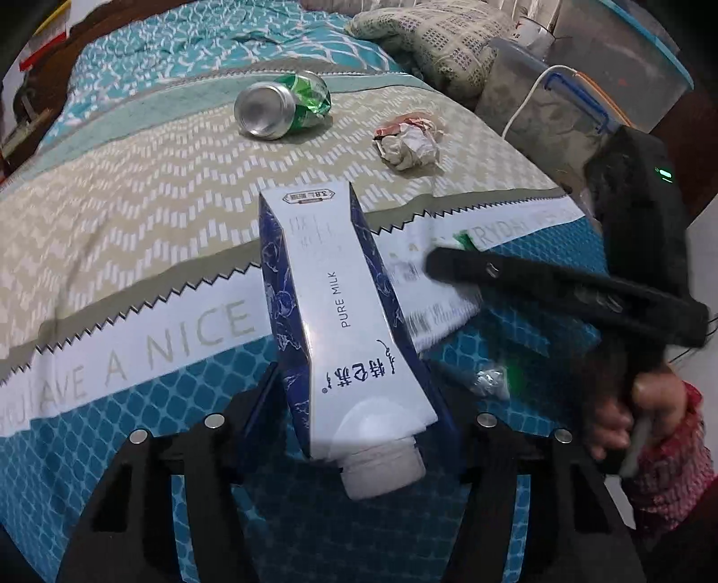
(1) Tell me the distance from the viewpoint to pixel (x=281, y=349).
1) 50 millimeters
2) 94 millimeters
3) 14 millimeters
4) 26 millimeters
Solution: 2
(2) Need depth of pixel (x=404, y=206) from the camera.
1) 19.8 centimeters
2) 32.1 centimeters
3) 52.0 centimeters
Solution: 1
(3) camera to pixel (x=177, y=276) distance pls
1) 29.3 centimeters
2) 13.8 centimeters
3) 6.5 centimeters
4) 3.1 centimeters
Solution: 2
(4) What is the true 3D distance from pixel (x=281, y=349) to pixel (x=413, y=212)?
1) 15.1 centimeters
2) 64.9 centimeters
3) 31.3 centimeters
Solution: 1
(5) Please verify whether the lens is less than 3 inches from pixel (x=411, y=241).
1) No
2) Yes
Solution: 1
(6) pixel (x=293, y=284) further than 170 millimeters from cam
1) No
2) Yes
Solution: 1
